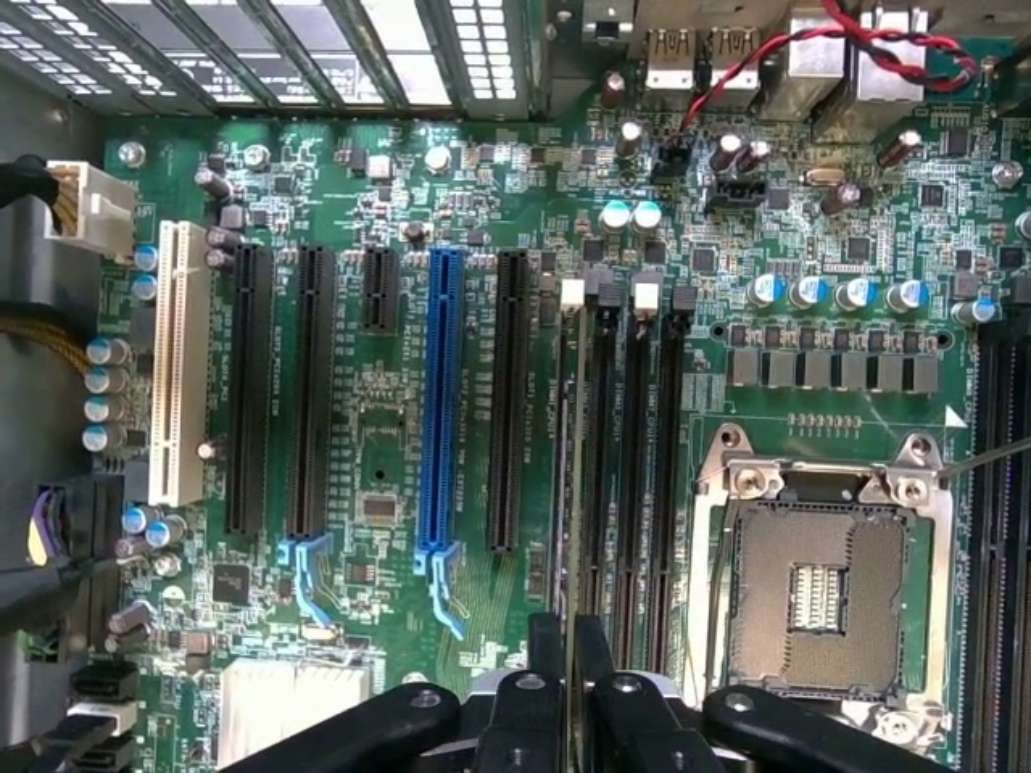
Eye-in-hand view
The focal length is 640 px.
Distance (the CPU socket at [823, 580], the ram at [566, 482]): 8 centimetres.
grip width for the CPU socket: 5 centimetres.
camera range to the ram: 20 centimetres.
